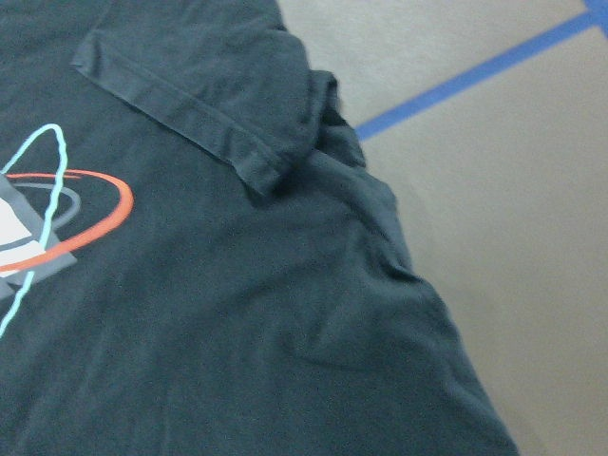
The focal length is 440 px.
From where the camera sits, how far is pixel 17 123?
315 millimetres

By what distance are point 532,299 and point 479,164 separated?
0.244ft

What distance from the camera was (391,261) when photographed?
0.767 ft

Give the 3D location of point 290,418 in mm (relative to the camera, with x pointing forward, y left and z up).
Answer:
(231, 8, -101)

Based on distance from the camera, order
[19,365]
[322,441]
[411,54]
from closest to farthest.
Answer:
[322,441] → [411,54] → [19,365]

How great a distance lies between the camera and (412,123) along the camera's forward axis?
24.9 centimetres

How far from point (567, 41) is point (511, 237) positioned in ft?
0.367

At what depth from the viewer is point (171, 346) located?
0.253 meters

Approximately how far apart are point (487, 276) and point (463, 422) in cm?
7.2

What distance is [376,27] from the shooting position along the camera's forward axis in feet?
0.867

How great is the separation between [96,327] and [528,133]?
10.77 inches

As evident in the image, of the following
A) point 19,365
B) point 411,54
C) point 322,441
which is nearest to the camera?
point 322,441

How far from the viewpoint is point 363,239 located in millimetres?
242

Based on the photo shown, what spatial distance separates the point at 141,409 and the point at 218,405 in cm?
4.8

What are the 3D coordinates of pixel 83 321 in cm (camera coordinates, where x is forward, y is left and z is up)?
(27.4, 13.8, -5.9)

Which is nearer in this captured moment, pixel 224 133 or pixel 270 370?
pixel 270 370

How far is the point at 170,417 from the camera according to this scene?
0.815 ft

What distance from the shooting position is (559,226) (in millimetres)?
222

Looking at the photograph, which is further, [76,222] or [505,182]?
[76,222]

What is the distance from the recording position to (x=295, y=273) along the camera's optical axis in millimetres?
248

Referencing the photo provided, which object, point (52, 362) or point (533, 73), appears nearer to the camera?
point (533, 73)

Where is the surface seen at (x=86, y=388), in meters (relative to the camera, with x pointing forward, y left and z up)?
(0.264, 0.132, -0.097)

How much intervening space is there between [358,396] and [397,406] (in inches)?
0.77
